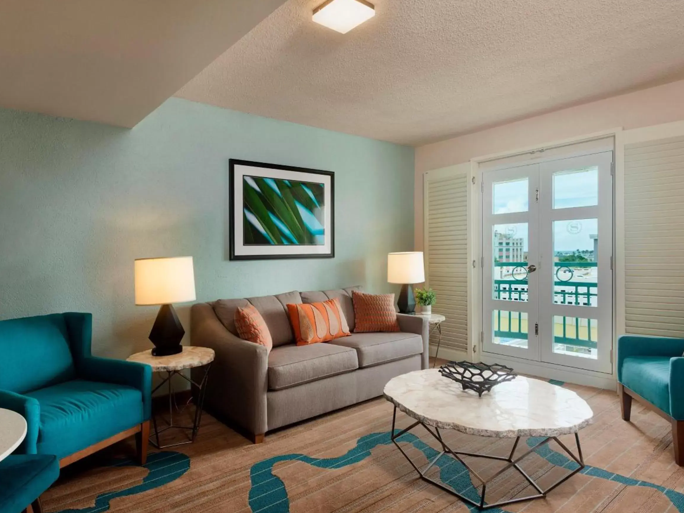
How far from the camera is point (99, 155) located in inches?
114

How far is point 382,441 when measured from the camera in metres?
2.64

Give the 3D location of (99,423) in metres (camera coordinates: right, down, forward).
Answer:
(-1.26, 0.87, 2.03)

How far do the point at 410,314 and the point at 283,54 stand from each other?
103 inches

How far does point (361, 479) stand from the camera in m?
2.18

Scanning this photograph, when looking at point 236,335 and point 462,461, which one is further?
point 236,335

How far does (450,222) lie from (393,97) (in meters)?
1.80

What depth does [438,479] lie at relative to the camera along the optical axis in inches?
86.6

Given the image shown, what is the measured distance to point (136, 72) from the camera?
204 cm

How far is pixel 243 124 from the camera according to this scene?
3666mm

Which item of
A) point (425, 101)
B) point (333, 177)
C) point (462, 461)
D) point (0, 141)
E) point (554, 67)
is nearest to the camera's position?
point (462, 461)

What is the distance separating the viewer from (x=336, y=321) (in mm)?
3602

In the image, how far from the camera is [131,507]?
73.5 inches

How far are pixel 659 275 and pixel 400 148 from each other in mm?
2791

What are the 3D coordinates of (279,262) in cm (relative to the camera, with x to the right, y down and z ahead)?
(-61, 6, 391)

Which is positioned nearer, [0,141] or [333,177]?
[0,141]

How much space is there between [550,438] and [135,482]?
2256 mm

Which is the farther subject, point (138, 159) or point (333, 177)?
point (333, 177)

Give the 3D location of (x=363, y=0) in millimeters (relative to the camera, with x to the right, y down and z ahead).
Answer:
(99, -1265, 2112)

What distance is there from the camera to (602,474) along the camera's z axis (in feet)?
7.60

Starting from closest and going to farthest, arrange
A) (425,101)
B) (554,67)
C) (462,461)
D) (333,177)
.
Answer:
(462,461) → (554,67) → (425,101) → (333,177)

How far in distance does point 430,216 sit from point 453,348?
1546 millimetres

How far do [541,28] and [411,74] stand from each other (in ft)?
2.70
